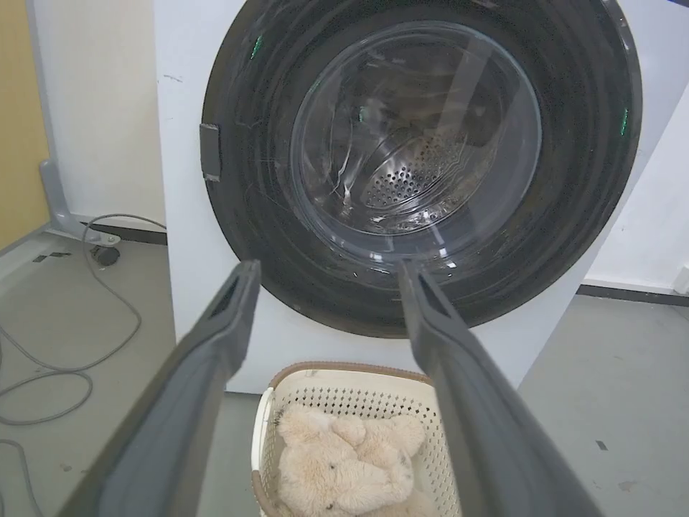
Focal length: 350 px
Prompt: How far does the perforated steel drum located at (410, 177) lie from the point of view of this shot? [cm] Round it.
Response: ~50 cm.

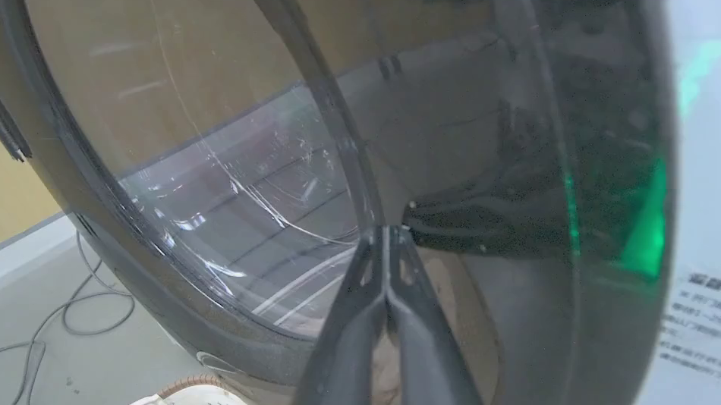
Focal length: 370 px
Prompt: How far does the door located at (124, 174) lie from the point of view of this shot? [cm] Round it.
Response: ~34 cm.

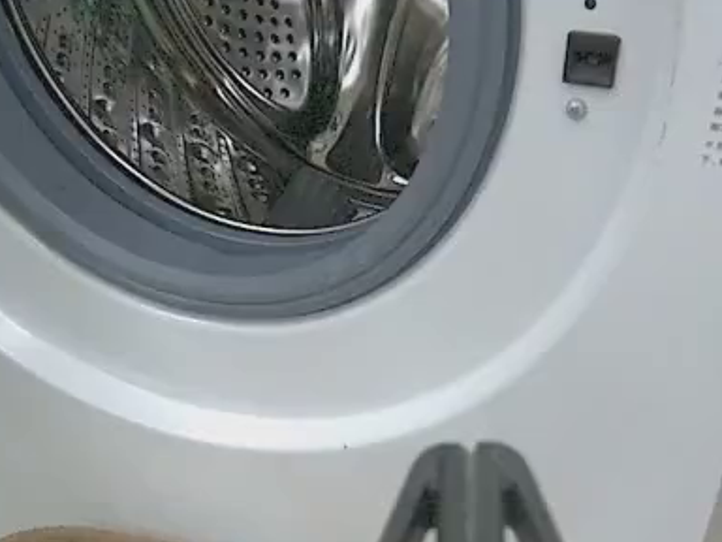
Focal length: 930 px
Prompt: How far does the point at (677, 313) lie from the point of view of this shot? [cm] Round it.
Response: ~42 cm.

